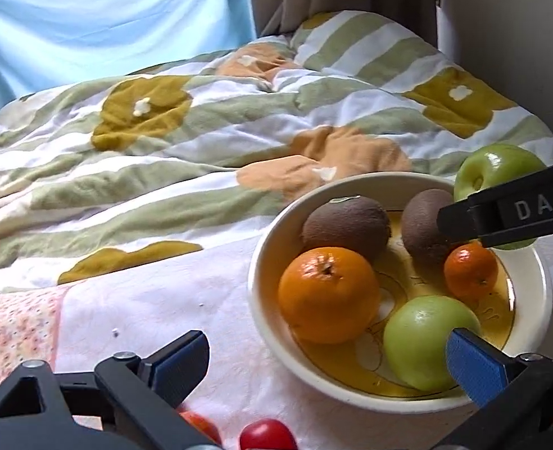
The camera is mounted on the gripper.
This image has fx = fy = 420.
The distance from the camera to the spot at pixel <291, 57> comes out to 44.3 inches.
The scene depth at the spot at pixel <230, 62> is 41.7 inches.
From where the picture was taken, the spot at pixel <317, 368> is about 9.5 inches away.
Along the camera's viewing axis, the spot at pixel <435, 429> is 8.2 inches out.
For the spot at pixel <413, 292> versus the spot at pixel <12, 131>, the deeper object is the spot at pixel <12, 131>.
The photo places the spot at pixel <309, 380> at a depth of 8.3 inches.
